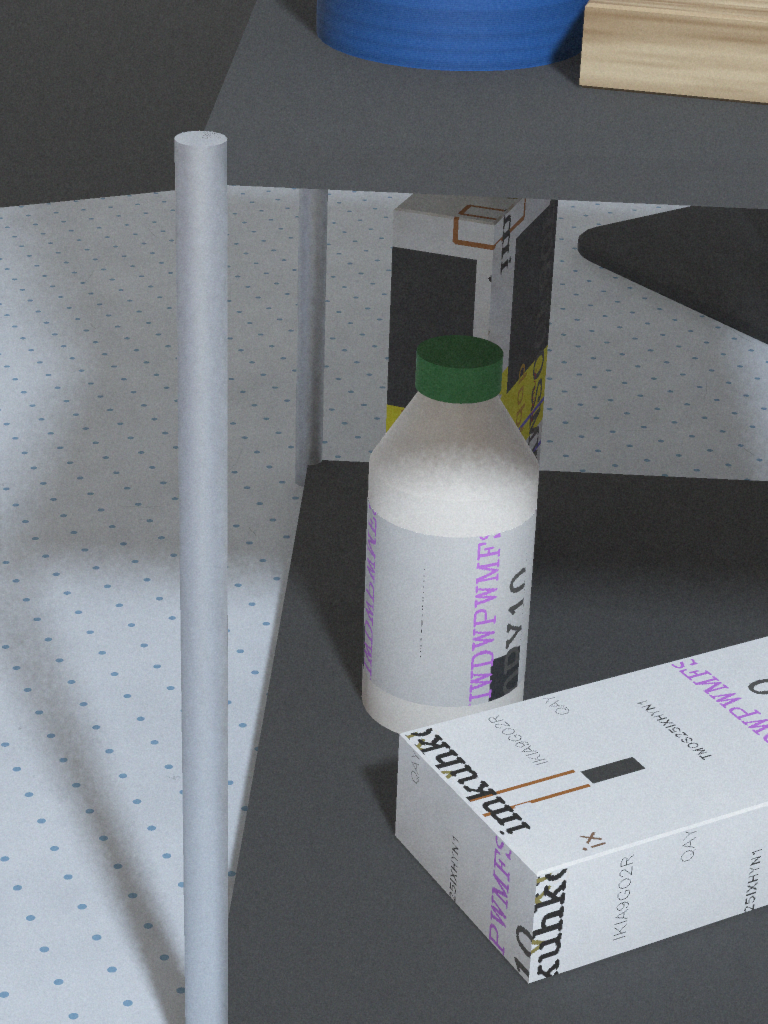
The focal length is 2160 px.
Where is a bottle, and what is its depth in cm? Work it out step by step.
Position in the image: (448, 545)
Endpoints: (367, 531), (534, 538)
Apparent span = √((534 - 367)² + (538 - 531)²) = 167 px
Actual span ≈ 5.9 cm
Depth = focal length · actual span / apparent span = 2160 · 5.9 / 167 = 76.3 cm
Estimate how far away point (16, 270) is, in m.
1.227
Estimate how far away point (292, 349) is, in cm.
113.6
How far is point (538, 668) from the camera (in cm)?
83.1
